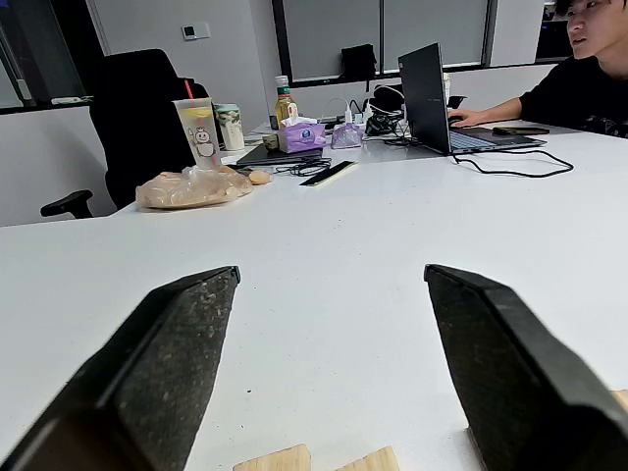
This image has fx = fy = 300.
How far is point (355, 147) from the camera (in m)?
1.01
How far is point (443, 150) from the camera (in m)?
0.77
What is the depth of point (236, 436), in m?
0.17
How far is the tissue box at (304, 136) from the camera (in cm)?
93.3
